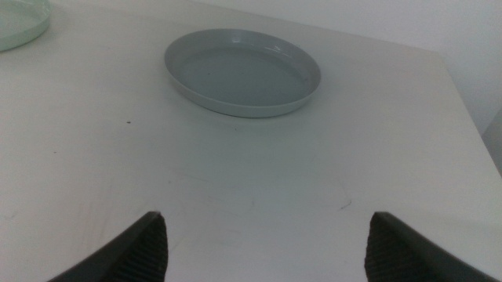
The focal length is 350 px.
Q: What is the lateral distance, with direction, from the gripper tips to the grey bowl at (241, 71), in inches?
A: left 0.7 inches
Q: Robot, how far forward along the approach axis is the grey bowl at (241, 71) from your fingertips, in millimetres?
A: 341 millimetres
